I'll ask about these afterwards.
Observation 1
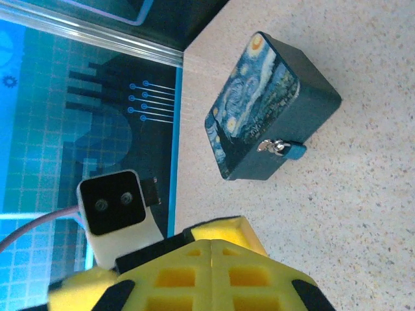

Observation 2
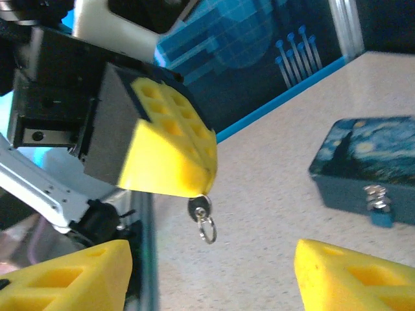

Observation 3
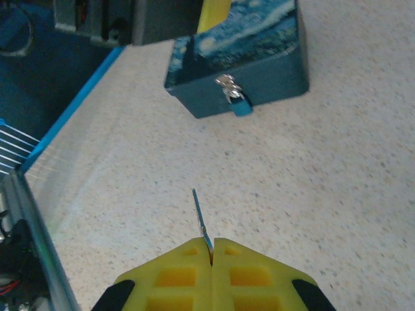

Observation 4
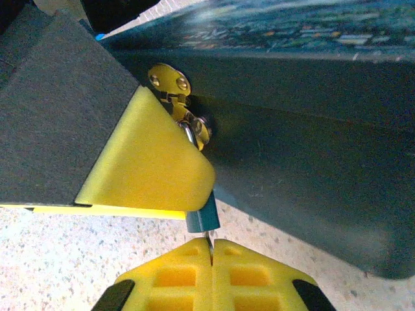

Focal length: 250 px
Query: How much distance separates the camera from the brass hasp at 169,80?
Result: 9 cm
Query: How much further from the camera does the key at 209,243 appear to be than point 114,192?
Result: 2 cm
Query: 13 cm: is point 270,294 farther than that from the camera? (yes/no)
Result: no
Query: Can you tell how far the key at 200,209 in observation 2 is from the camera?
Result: 12 cm
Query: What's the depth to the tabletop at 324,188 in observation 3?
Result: 25 cm
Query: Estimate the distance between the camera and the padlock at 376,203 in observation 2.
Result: 31 cm
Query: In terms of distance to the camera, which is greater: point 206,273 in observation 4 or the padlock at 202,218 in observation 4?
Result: the padlock at 202,218 in observation 4
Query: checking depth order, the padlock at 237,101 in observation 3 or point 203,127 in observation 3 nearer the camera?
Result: the padlock at 237,101 in observation 3
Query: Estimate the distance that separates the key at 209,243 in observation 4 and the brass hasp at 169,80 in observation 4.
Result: 6 cm
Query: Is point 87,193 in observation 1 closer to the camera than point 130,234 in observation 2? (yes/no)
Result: yes
